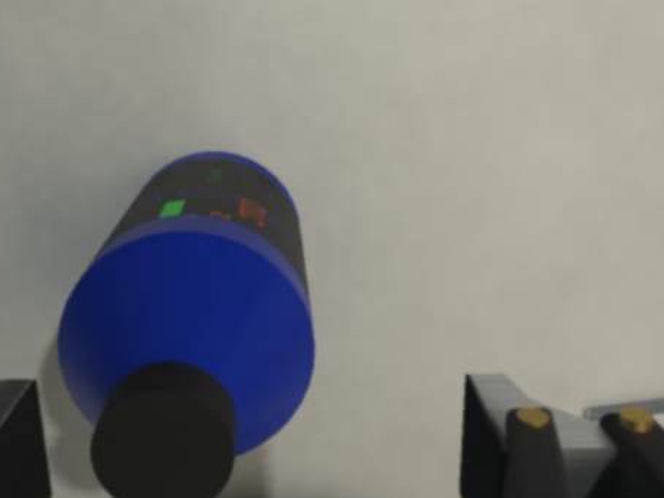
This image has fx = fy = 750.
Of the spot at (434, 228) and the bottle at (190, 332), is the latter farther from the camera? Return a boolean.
False
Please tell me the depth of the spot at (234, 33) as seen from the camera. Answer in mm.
Roughly 279 mm.
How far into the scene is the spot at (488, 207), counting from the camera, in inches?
The camera is 12.1 in from the spot at (488, 207).
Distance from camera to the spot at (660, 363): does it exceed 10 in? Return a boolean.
True
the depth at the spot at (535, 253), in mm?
Close to 316 mm.
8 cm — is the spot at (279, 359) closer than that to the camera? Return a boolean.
False
